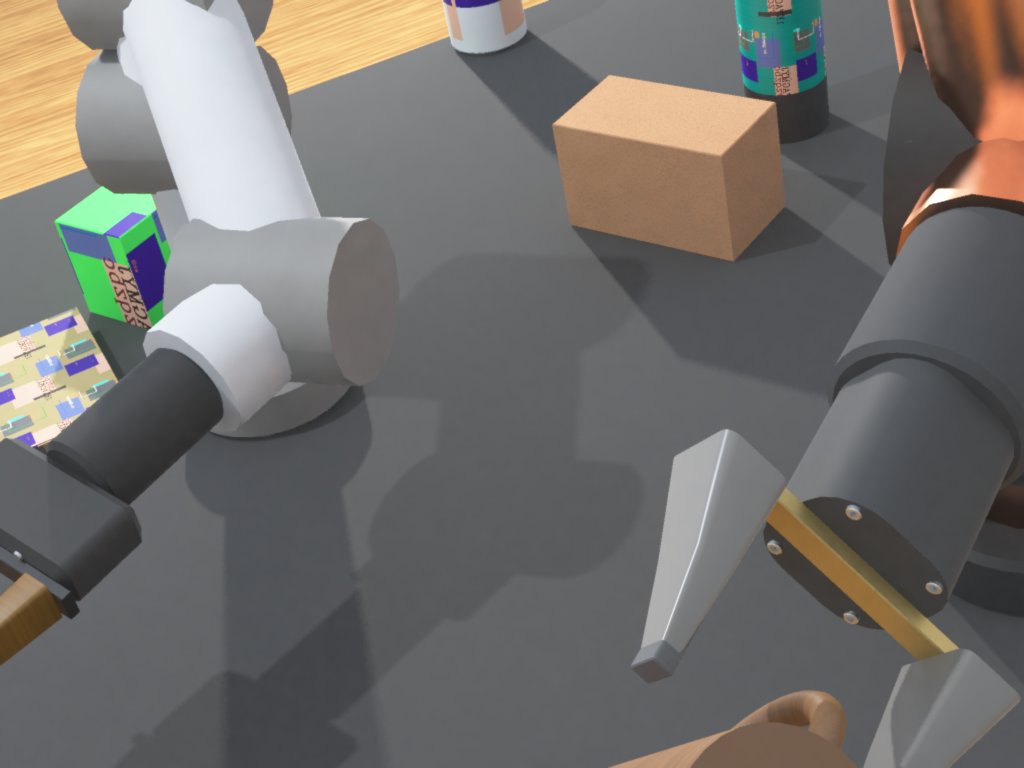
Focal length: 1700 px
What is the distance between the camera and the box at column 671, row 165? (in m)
That's 1.11 m.
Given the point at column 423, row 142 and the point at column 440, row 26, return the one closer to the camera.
It's the point at column 423, row 142.
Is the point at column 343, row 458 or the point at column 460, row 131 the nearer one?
I'd say the point at column 343, row 458.
